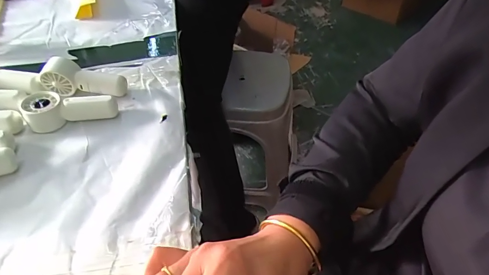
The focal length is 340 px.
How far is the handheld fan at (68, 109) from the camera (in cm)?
45.0
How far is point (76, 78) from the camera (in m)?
0.462
